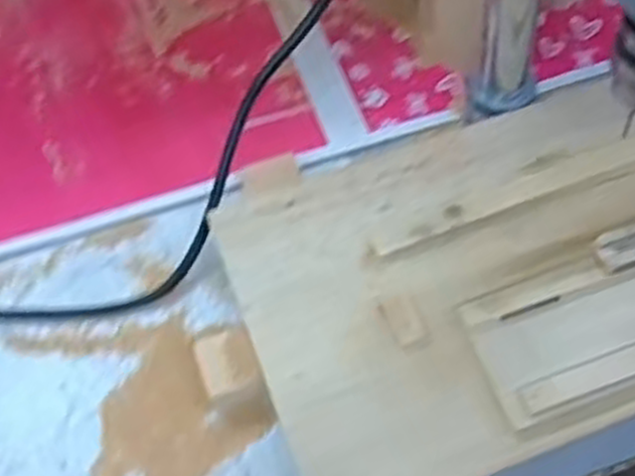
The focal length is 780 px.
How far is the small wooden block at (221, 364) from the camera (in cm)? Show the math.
Edge pixels: (214, 330), (236, 395)
Actual span: about 3.9 cm
Apparent span = sqrt((236 - 214)^2 + (395 - 330)^2) = 69 px
Distance from the camera = focal length * actual span / apparent span = 780 * 3.9 / 69 = 44.1 cm
